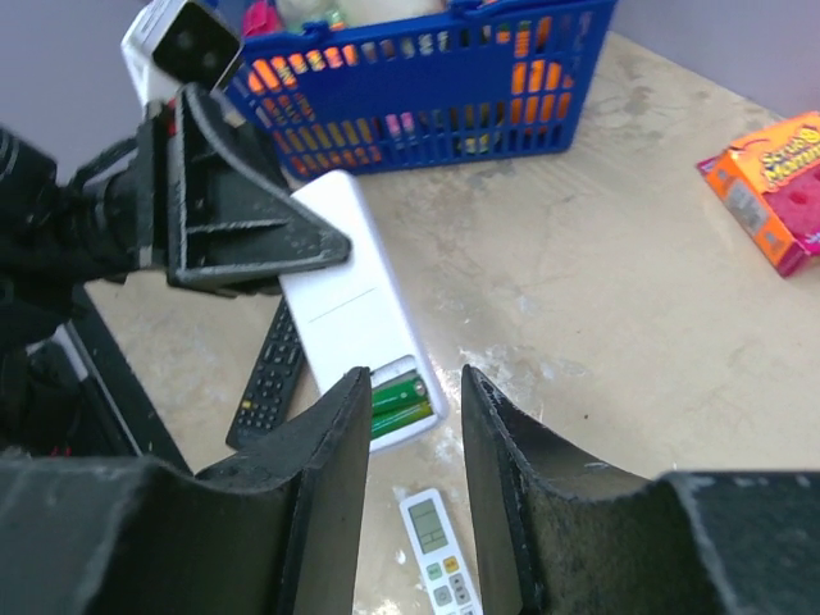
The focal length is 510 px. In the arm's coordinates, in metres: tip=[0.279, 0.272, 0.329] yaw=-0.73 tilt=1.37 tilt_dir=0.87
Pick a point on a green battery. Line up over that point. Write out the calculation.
Green battery: at (397, 419)
Going straight down, the gripper lands at: (480, 511)
Gap right in the image ≈ -0.021 m
Gap up in the image ≈ 0.010 m
Image right, in the arm's axes = (cos(yaw), sin(yaw)) = (cos(-0.73), sin(-0.73)) = (0.745, -0.667)
Image up, in the arm's axes = (-sin(yaw), cos(yaw)) = (0.667, 0.745)
Move = gap right × image right + gap up × image up = -0.021 × (0.745, -0.667) + 0.010 × (0.667, 0.745) = (-0.009, 0.021) m
Goal = tip + move = (0.279, 0.272) + (-0.009, 0.021) = (0.270, 0.293) m
Length of the move = √((-0.009)² + 0.021²) = 0.023 m
Lined up already (within 0.02 m)? 0.023 ≥ 0.02, so no
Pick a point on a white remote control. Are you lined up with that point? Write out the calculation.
White remote control: at (451, 590)
Going straight down, the gripper lands at: (480, 511)
Gap right in the image ≈ -0.024 m
Gap up in the image ≈ -0.058 m
Image right, in the arm's axes = (cos(yaw), sin(yaw)) = (cos(-0.73), sin(-0.73)) = (0.745, -0.667)
Image up, in the arm's axes = (-sin(yaw), cos(yaw)) = (0.667, 0.745)
Move = gap right × image right + gap up × image up = -0.024 × (0.745, -0.667) + (-0.058) × (0.667, 0.745) = (-0.057, -0.027) m
Goal = tip + move = (0.279, 0.272) + (-0.057, -0.027) = (0.222, 0.245) m
Length of the move = √((-0.057)² + (-0.027)²) = 0.063 m
Lined up (within 0.02 m)? 0.063 ≥ 0.02, so no
